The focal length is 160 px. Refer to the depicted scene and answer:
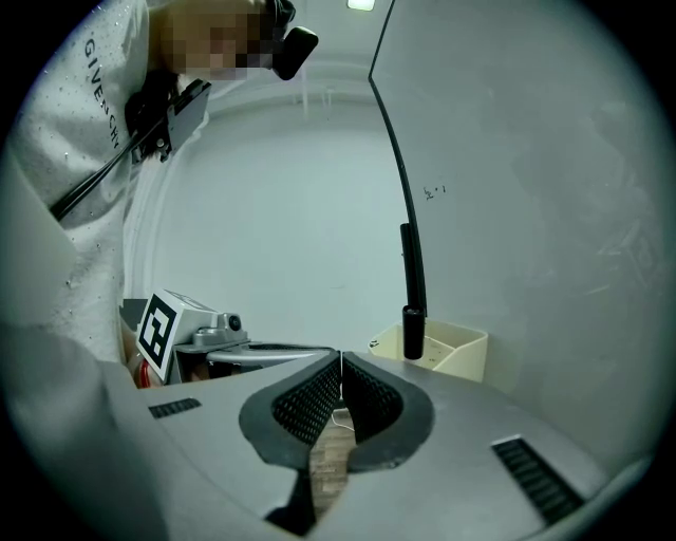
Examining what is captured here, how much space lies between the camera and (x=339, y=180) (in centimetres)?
148.1

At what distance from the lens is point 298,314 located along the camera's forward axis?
1352 millimetres

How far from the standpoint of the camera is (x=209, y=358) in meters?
0.101

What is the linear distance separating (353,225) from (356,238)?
12.6cm

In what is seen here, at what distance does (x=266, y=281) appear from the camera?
133.8 centimetres

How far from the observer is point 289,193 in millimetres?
1413

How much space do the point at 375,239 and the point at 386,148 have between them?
3.880 ft

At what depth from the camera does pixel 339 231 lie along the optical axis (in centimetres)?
143.9

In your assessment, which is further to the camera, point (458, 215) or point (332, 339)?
point (332, 339)

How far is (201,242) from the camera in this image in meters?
1.287

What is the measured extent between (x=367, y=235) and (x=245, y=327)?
4.645ft

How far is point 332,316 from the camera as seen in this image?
1.382 m

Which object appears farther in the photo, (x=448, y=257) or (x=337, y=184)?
(x=337, y=184)

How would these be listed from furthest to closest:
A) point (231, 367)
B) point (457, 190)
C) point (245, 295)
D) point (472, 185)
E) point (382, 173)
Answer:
point (382, 173) → point (245, 295) → point (457, 190) → point (472, 185) → point (231, 367)

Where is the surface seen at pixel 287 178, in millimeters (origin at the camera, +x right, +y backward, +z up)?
(-510, -1423, 916)

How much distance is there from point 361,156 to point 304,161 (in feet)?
2.047

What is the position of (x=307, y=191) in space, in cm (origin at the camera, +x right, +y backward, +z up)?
(-30.0, -143.4, 75.4)
